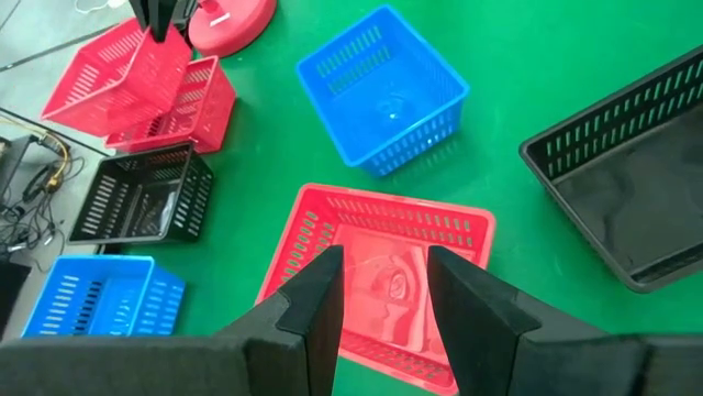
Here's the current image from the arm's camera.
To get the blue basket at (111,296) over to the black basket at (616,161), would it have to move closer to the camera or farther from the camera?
Closer
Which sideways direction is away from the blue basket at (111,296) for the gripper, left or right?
Right
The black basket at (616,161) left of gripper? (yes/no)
No
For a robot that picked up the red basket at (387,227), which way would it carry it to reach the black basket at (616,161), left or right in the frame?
Right
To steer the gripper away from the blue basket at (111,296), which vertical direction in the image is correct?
Up
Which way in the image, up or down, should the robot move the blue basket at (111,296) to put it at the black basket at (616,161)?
Up
